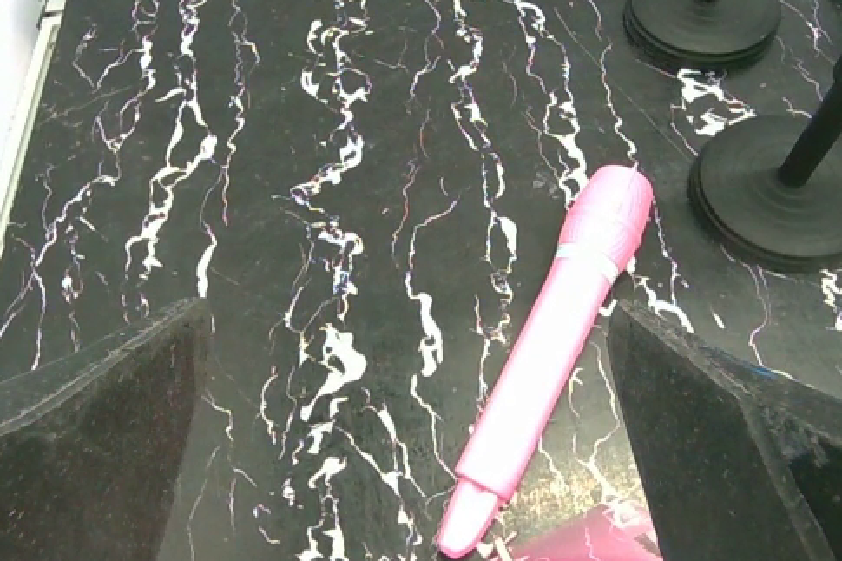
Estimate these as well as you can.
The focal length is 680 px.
> Is the pink microphone's width bigger than 1.5 cm? Return JSON.
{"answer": true}
> Give the true size of the pink microphone along its longest axis. Answer in cm. Return JSON.
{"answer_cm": 23.3}
